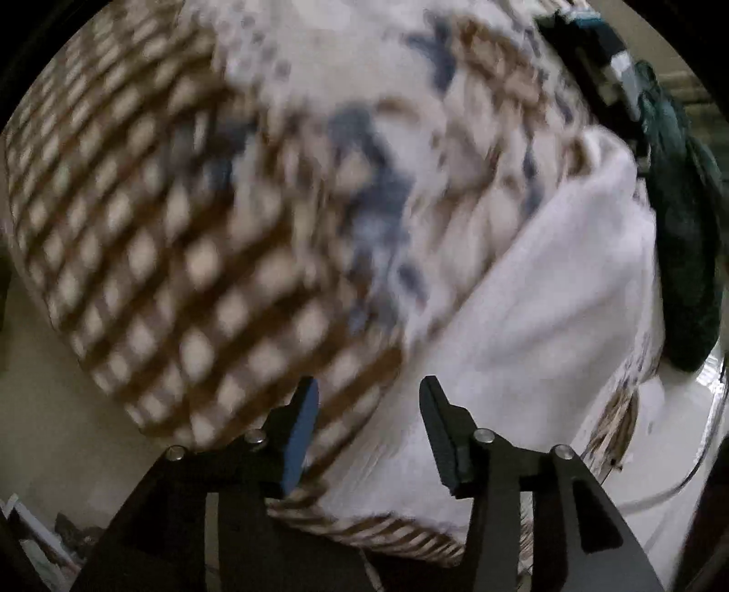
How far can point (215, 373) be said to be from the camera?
13.1cm

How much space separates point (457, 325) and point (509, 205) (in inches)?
4.10

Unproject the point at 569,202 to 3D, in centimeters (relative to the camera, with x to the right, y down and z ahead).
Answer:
(19.9, -10.3, 20.9)

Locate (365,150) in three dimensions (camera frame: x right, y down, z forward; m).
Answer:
(-0.002, -0.093, 0.147)

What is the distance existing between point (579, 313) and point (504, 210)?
16.0 centimetres

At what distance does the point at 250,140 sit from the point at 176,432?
6.85 inches

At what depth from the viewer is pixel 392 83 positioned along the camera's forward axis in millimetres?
154

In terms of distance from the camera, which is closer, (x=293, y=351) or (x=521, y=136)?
(x=293, y=351)

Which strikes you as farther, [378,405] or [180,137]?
[378,405]

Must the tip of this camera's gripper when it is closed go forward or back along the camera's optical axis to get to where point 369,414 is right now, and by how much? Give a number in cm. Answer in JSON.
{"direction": "forward", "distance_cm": 3.7}

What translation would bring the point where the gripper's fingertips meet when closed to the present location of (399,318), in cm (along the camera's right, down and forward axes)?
(1.9, -2.8, 3.5)

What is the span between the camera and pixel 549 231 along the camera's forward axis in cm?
20.1

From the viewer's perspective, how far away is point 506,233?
18.7 centimetres

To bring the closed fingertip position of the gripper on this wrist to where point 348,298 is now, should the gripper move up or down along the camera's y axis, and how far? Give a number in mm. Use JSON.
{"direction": "up", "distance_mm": 39}

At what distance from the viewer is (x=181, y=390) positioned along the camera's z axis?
0.411 feet

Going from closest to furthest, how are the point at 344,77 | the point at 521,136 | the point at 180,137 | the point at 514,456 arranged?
the point at 514,456 → the point at 180,137 → the point at 344,77 → the point at 521,136

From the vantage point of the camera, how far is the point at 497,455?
66 millimetres

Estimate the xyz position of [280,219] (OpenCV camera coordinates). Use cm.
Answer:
(-4.5, -4.5, 13.4)

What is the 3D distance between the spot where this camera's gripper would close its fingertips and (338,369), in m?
0.030

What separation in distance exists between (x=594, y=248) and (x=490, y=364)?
21.5cm

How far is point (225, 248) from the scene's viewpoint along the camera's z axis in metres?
0.125

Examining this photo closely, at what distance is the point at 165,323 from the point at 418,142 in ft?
0.610

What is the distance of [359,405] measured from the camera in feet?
0.537

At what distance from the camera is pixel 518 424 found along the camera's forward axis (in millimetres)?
216

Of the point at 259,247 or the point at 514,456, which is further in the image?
the point at 259,247

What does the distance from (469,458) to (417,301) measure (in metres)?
0.109

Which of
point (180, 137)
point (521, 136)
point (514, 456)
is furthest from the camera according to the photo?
point (521, 136)
